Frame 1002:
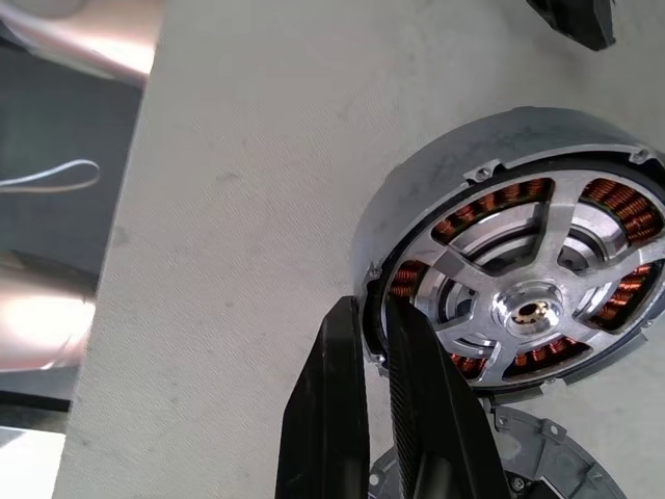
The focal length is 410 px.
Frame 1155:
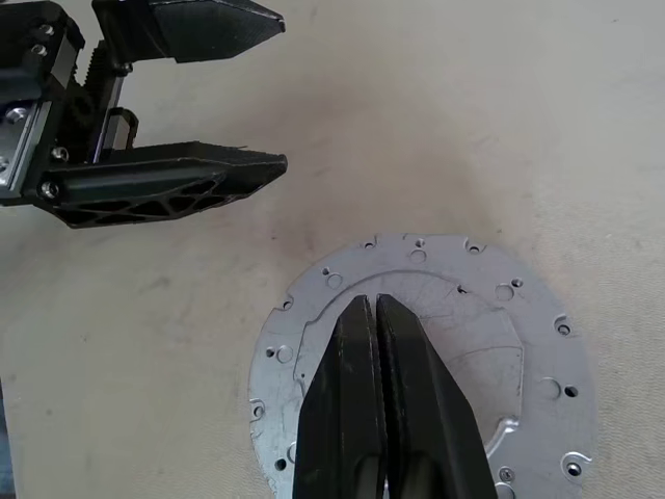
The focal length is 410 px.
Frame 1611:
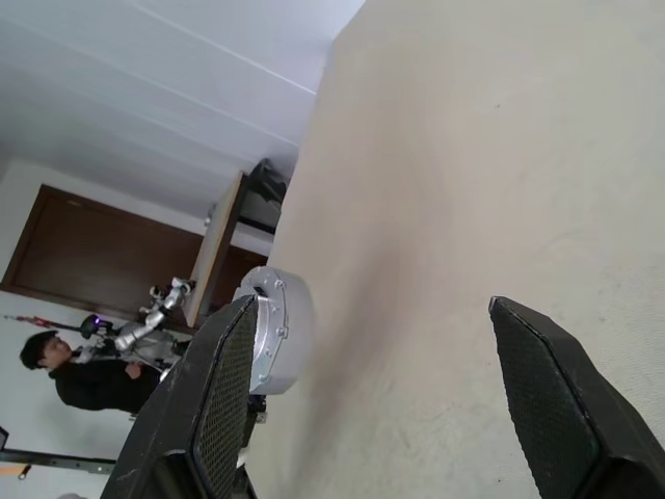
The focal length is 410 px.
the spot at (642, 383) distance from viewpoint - 14.3 centimetres
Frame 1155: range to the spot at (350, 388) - 6.7 centimetres
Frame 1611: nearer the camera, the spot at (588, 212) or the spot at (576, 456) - the spot at (576, 456)
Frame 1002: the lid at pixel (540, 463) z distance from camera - 10.9 centimetres
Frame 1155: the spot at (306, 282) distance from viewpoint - 12.0 centimetres
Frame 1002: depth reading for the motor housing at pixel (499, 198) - 8.5 centimetres
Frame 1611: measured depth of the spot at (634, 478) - 6.0 centimetres
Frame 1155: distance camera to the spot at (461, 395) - 7.1 centimetres
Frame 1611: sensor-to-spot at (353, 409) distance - 31.2 centimetres
